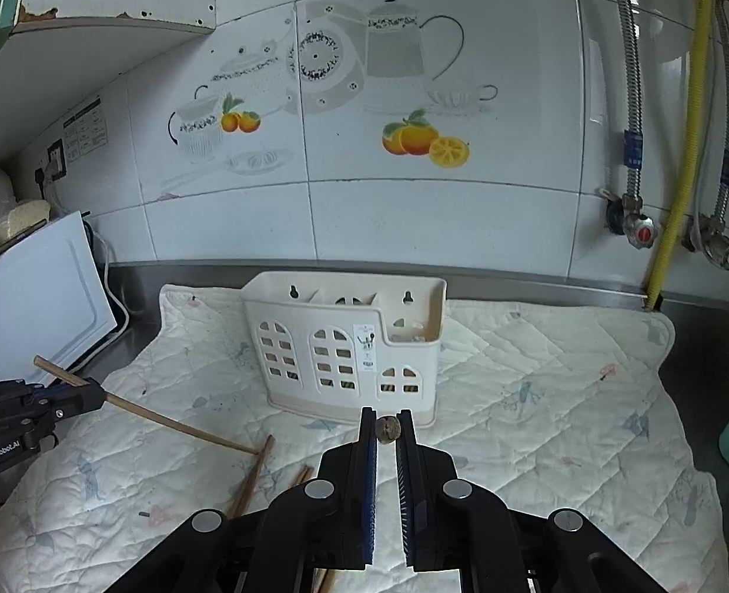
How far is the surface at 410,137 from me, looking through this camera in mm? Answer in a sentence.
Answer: The surface at 410,137 appears at a camera distance of 387 mm.
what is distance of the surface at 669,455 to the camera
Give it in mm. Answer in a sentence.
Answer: The range from the camera to the surface at 669,455 is 253 mm.
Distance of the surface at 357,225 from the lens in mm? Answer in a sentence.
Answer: The camera is separated from the surface at 357,225 by 455 mm.
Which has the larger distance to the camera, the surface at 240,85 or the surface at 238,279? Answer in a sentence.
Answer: Looking at the surface at 240,85 and the surface at 238,279, the one further back is the surface at 238,279.
